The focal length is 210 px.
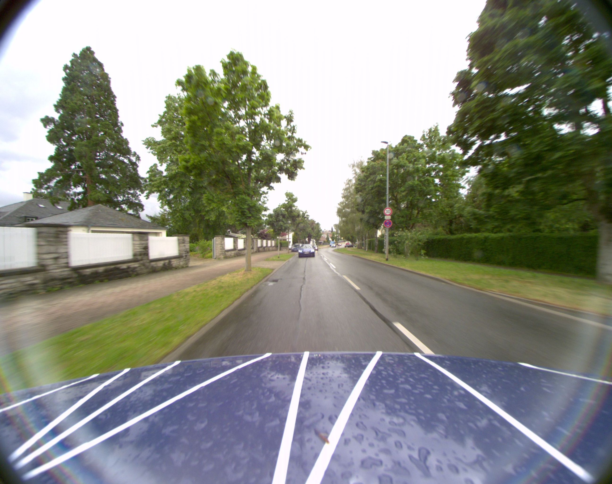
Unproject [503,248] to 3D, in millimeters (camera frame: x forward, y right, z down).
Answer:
(15003, 13677, 257)

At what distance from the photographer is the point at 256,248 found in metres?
30.2

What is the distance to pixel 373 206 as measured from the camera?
1966 centimetres

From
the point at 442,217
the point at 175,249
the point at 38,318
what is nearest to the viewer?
the point at 38,318

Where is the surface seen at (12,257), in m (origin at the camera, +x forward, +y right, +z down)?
(5.51, -7.56, 0.33)

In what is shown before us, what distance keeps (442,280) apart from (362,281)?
3031 mm

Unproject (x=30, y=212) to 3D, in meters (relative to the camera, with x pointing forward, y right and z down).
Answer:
(27.51, -35.49, -4.07)

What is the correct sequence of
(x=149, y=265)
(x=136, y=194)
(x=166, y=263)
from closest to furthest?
1. (x=149, y=265)
2. (x=166, y=263)
3. (x=136, y=194)

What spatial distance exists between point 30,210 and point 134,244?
34.4 m

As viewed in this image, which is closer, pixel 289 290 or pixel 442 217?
pixel 289 290

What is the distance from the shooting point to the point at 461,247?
19118 millimetres

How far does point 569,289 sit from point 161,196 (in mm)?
30887

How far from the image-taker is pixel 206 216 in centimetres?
2642

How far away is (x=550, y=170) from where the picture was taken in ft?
19.2

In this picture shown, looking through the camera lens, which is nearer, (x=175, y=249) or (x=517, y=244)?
(x=175, y=249)

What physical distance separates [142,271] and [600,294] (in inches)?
640

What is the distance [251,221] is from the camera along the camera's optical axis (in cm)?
990

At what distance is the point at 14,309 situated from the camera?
16.1 ft

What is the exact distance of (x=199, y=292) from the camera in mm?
6627

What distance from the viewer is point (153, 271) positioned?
33.0ft

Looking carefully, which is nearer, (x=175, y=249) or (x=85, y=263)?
(x=85, y=263)

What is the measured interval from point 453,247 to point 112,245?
2439 centimetres

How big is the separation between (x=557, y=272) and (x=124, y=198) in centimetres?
4565
